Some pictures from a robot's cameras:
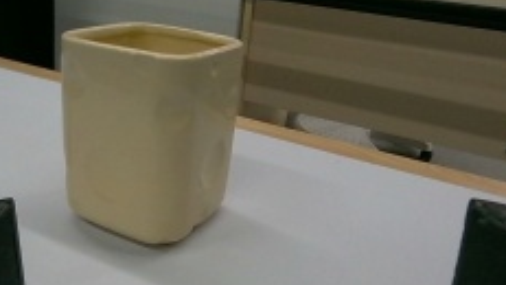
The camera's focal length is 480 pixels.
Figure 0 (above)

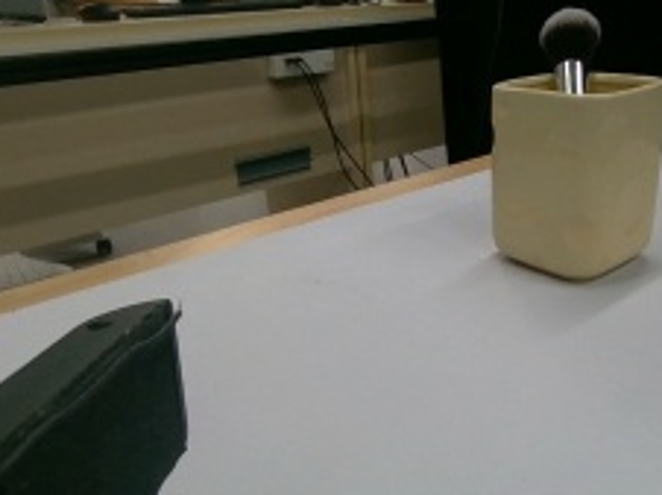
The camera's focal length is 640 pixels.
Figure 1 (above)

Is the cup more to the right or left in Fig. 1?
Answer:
right
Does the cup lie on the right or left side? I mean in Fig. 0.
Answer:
left
